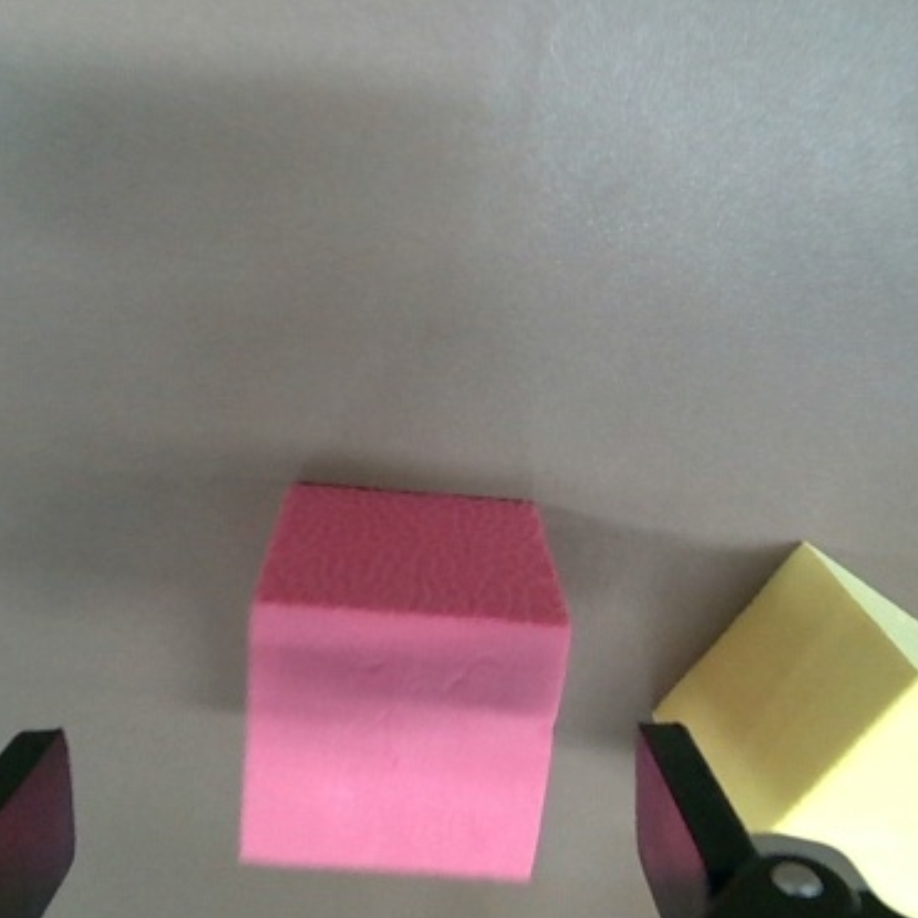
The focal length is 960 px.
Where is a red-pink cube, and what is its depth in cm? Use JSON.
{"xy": [408, 638], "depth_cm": 18.1}
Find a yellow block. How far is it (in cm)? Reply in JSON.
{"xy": [849, 735], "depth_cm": 18.6}
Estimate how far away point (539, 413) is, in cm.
22.5
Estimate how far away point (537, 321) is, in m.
0.22
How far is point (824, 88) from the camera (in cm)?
20.2
